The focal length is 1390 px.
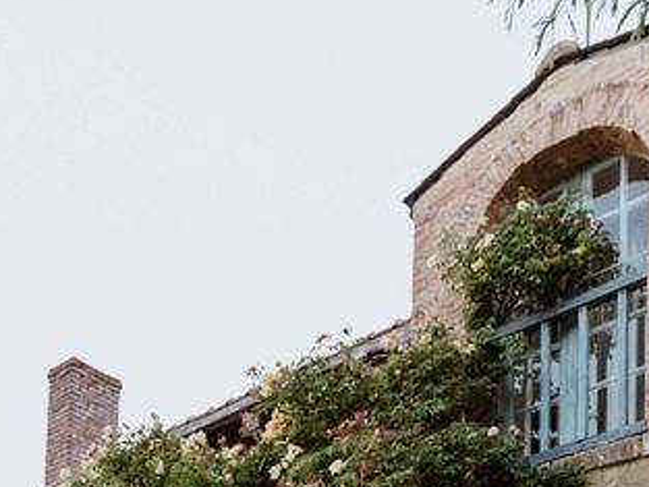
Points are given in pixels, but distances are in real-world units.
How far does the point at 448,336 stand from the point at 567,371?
98 cm

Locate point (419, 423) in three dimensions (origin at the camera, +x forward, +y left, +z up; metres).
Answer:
(9.56, -0.66, -1.24)

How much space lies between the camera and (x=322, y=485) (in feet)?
32.1

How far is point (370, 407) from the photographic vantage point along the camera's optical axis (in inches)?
398

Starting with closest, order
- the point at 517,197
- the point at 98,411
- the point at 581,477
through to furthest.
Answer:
the point at 581,477, the point at 517,197, the point at 98,411

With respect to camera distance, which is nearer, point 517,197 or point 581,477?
point 581,477

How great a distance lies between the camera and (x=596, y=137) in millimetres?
10462

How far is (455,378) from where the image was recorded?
9.90 meters

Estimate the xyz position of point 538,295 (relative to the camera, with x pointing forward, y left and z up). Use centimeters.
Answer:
(1007, -154, -37)

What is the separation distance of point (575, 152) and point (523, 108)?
1.98 ft

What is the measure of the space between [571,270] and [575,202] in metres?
0.99

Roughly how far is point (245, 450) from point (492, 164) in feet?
10.1

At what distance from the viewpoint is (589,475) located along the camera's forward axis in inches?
356

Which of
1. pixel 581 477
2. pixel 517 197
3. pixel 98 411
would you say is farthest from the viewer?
pixel 98 411

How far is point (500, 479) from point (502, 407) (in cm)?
91

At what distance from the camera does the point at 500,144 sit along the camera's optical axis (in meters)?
11.1

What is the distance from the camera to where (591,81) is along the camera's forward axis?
10.5m

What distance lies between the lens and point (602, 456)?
903cm

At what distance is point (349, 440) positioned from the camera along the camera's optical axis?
960 centimetres

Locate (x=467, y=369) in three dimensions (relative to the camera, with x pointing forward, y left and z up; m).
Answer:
(9.99, -1.03, -0.91)

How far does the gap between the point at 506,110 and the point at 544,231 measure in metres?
1.43

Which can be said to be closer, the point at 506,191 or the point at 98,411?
the point at 506,191
